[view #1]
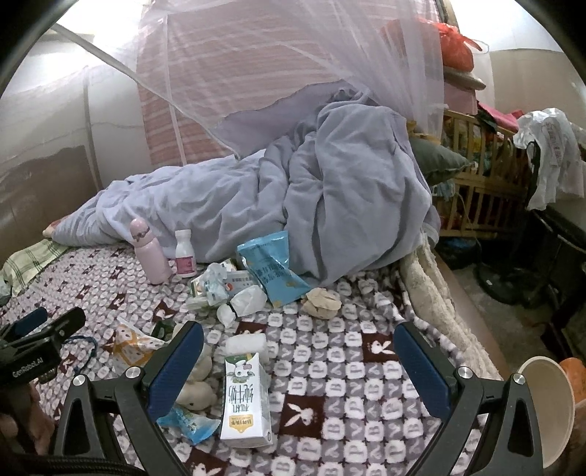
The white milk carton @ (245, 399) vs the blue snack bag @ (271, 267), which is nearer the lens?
the white milk carton

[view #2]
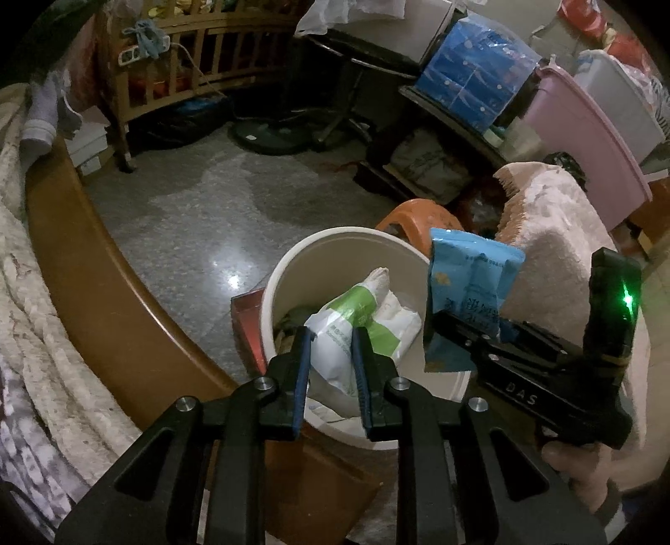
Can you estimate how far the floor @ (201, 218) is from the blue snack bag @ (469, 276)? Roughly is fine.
730 millimeters

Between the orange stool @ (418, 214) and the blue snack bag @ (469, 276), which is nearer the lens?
the blue snack bag

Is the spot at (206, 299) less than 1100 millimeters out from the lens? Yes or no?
yes

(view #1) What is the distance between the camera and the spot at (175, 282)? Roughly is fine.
481 millimeters

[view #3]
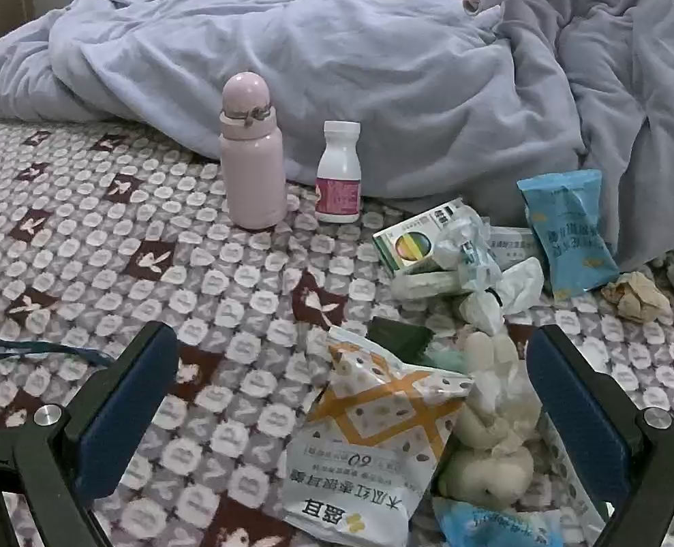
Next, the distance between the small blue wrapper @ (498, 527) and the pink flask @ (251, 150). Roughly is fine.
373 millimeters

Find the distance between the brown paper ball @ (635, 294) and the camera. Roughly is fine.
313 millimeters

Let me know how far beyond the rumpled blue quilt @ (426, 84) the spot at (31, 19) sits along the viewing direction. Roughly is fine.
894 millimeters

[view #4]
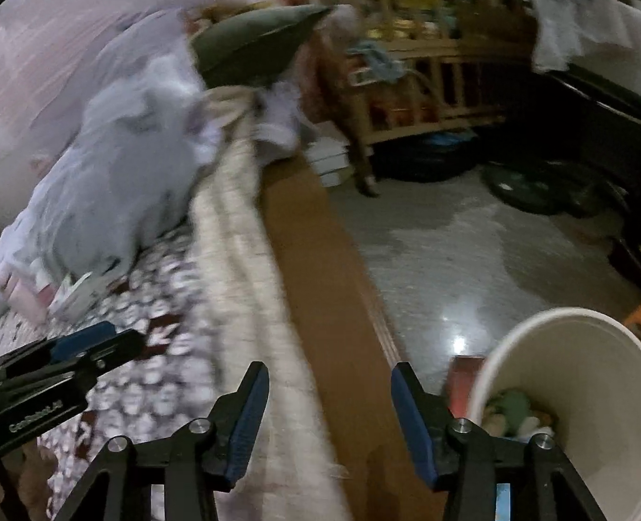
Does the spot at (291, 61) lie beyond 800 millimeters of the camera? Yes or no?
no

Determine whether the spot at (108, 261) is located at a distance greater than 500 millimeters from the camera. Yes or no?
no

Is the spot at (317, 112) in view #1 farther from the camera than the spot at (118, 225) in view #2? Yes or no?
no

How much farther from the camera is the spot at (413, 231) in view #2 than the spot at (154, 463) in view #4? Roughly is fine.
619 millimeters

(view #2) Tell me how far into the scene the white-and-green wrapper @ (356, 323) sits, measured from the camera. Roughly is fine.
121 millimeters

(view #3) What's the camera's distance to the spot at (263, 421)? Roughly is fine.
281 millimeters

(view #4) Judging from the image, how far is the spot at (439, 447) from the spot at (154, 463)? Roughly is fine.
81 millimeters

